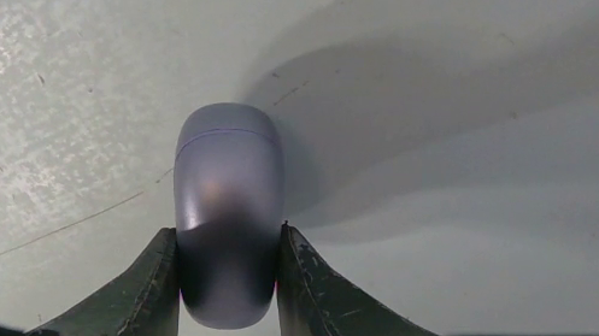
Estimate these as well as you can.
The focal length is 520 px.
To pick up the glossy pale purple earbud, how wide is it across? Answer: 2.6 cm
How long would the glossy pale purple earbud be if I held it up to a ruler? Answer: 5.7 cm
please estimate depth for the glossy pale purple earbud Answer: 12.1 cm
